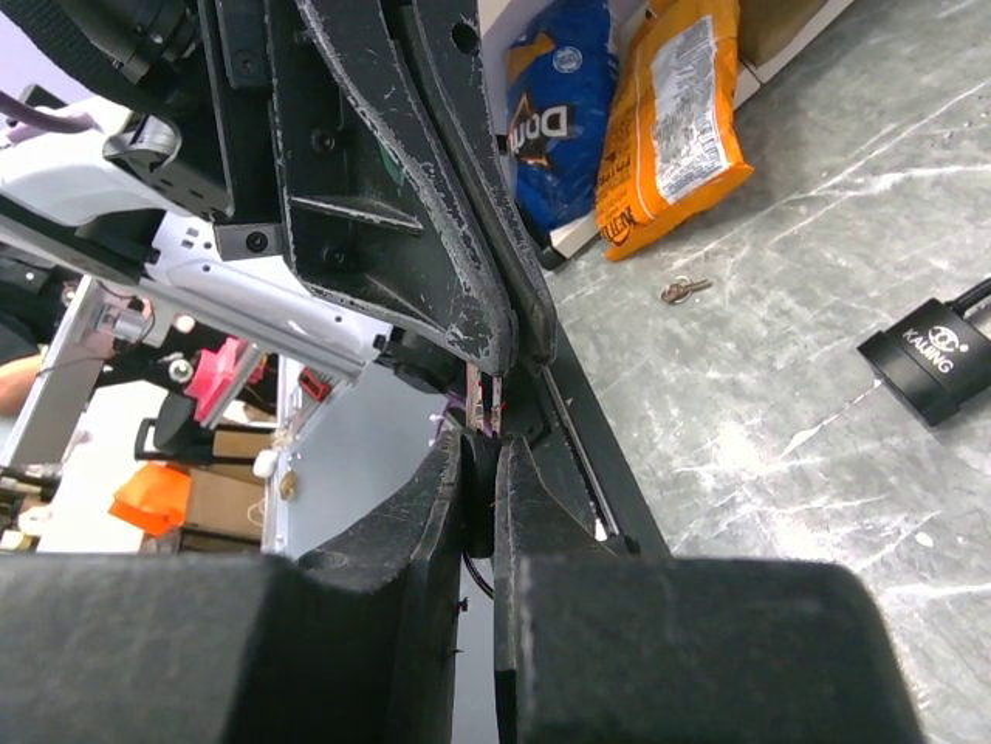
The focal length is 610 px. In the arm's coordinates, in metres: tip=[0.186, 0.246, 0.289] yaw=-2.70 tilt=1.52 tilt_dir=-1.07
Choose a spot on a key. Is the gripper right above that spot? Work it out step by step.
Key: at (683, 287)
Spot straight below the gripper: (909, 627)
Gap right in the image ≈ -0.076 m
Gap up in the image ≈ 0.275 m
Image right, in the arm's axes = (cos(yaw), sin(yaw)) = (cos(-2.70), sin(-2.70)) = (-0.904, -0.427)
Image up, in the arm's axes = (-sin(yaw), cos(yaw)) = (0.427, -0.904)
Move = gap right * image right + gap up * image up = -0.076 * (-0.904, -0.427) + 0.275 * (0.427, -0.904) = (0.186, -0.216) m
Goal = tip + move = (0.186, 0.246) + (0.186, -0.216) = (0.372, 0.030) m
Distance to move = sqrt(0.186^2 + (-0.216)^2) = 0.285 m
Lined up (within 0.02 m)? 0.285 >= 0.02, so no
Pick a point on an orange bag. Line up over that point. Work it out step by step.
Orange bag: at (672, 158)
Spot straight below the gripper: (909, 627)
Gap right in the image ≈ -0.031 m
Gap up in the image ≈ 0.343 m
Image right, in the arm's axes = (cos(yaw), sin(yaw)) = (cos(-2.70), sin(-2.70)) = (-0.904, -0.427)
Image up, in the arm's axes = (-sin(yaw), cos(yaw)) = (0.427, -0.904)
Move = gap right * image right + gap up * image up = -0.031 * (-0.904, -0.427) + 0.343 * (0.427, -0.904) = (0.174, -0.297) m
Goal = tip + move = (0.186, 0.246) + (0.174, -0.297) = (0.360, -0.051) m
Distance to move = sqrt(0.174^2 + (-0.297)^2) = 0.344 m
Lined up already (within 0.02 m)? 0.344 >= 0.02, so no
